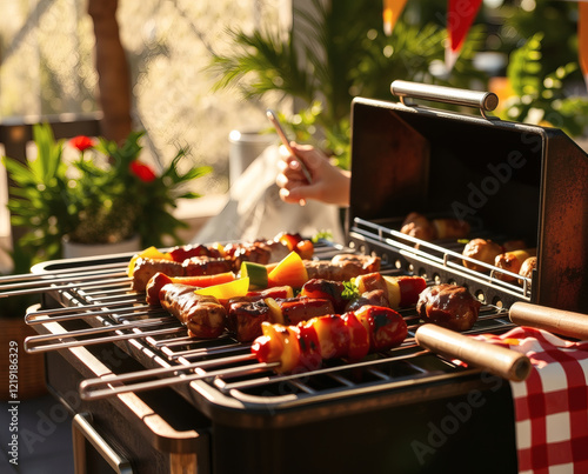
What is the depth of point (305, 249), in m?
2.469
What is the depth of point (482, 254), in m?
2.289
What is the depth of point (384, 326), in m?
1.780
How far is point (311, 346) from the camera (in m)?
1.692
